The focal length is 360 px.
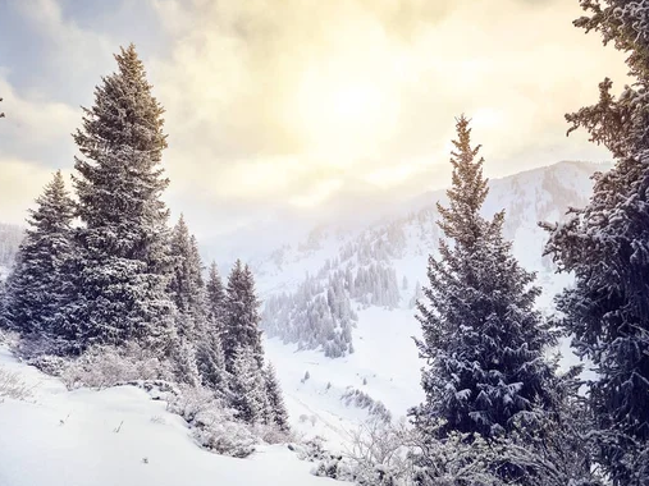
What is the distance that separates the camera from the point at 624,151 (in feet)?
21.5

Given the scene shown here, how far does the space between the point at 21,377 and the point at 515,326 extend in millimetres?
13804

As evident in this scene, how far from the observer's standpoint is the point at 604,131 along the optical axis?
23.1 ft

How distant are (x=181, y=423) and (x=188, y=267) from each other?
81.4ft

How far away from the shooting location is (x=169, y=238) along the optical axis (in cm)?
1522

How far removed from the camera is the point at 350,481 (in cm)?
678

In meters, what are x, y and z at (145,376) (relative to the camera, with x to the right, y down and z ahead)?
(-5.86, 4.39, 12.02)

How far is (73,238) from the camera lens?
14.3m

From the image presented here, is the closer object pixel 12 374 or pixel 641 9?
pixel 641 9

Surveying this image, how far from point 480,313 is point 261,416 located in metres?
13.2

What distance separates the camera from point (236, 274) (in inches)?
1069

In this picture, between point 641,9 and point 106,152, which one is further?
point 106,152

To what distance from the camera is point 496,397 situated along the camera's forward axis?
33.1 ft

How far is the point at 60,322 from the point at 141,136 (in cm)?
800

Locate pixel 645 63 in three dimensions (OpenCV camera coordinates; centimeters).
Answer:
(578, -323, 638)

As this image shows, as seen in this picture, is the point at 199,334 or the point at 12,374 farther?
the point at 199,334

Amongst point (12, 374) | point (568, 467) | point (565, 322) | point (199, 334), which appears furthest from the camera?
point (199, 334)

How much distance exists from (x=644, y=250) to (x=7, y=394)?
1113 centimetres

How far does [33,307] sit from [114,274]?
53.8ft

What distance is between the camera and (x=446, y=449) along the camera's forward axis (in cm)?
582

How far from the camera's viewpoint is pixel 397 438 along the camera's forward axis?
7273 millimetres

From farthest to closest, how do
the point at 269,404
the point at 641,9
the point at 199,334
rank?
the point at 199,334
the point at 269,404
the point at 641,9

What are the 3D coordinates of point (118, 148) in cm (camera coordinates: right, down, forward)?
(-837, -383, 1502)
